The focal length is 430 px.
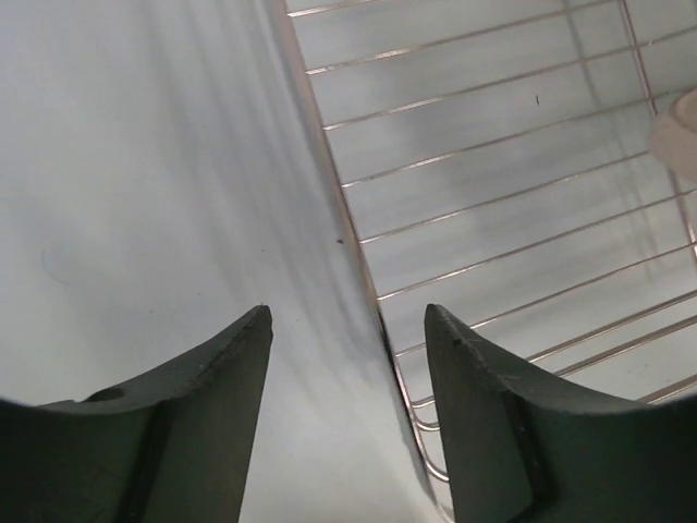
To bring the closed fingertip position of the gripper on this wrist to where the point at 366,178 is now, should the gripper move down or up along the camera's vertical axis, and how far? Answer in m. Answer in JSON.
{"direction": "up", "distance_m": 0.065}

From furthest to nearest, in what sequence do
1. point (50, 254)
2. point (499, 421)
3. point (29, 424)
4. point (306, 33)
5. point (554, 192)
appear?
point (554, 192), point (306, 33), point (50, 254), point (499, 421), point (29, 424)

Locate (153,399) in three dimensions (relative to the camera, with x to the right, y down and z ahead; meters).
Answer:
(-0.033, 0.023, 0.071)

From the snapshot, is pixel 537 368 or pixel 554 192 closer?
pixel 537 368

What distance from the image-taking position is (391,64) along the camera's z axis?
236 millimetres

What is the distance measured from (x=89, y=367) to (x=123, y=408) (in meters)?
0.18

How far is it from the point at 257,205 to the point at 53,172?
98 millimetres

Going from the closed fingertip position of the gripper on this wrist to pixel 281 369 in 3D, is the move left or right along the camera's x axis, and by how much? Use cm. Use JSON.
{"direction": "left", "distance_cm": 3.6}

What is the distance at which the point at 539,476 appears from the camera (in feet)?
0.20

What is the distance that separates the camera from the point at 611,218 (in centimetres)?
26.1

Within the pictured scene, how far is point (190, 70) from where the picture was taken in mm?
217

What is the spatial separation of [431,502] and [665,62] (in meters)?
0.31

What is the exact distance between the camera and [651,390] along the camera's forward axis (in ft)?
0.87

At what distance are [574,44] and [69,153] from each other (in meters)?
0.29

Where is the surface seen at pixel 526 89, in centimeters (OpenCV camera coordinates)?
(10.3, -10.4, 25.1)

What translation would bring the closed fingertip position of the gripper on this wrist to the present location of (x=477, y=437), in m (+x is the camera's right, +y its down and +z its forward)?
(0.028, 0.018, -0.062)

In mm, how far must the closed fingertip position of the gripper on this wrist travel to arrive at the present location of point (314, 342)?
84

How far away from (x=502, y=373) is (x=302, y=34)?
8.30 inches

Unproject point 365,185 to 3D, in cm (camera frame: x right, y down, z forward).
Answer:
(0.7, -4.3, 23.3)

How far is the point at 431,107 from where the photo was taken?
9.44 inches

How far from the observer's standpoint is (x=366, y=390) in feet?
0.77

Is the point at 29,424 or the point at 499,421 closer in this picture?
the point at 29,424

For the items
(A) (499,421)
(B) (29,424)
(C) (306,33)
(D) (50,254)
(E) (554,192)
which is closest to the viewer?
(B) (29,424)

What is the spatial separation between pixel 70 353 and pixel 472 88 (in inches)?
10.10

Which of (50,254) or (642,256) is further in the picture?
(642,256)

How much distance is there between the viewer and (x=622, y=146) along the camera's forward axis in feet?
0.86

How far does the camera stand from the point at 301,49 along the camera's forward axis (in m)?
0.23
